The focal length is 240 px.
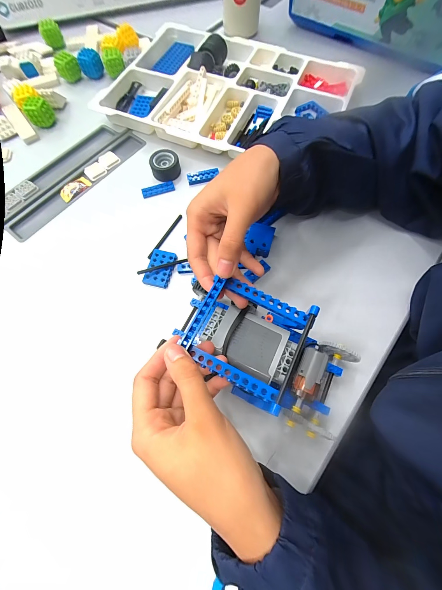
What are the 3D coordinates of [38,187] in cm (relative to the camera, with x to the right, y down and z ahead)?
(-27.5, -16.2, 36.9)

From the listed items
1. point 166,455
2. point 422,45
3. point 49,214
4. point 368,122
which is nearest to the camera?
point 166,455

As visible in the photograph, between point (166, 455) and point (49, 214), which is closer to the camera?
point (166, 455)

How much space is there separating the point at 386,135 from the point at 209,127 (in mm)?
247

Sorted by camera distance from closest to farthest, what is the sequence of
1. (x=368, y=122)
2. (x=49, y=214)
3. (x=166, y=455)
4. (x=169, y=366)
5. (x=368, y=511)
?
(x=166, y=455) → (x=169, y=366) → (x=368, y=511) → (x=368, y=122) → (x=49, y=214)

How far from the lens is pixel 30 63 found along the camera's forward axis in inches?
17.57

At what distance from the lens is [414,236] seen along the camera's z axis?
1.067ft

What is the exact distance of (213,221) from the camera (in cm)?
22.5

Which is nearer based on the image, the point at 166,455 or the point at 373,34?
the point at 166,455

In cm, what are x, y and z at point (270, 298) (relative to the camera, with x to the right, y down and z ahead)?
(4.4, 0.3, 21.9)

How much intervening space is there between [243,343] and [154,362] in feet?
0.27

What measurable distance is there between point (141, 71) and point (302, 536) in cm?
62.0

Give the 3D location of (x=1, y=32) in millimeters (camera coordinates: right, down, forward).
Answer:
(-457, -545, 509)

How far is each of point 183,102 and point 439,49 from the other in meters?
0.42

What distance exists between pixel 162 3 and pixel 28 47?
0.29 meters

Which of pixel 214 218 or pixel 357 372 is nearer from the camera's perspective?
pixel 214 218

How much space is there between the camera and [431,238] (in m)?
0.33

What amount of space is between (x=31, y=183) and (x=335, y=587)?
1.776 ft

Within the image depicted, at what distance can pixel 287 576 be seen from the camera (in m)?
0.14

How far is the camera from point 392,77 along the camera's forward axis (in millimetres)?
429

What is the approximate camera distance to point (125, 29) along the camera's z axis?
0.45 m

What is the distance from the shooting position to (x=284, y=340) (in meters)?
0.23

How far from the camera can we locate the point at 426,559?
197 mm
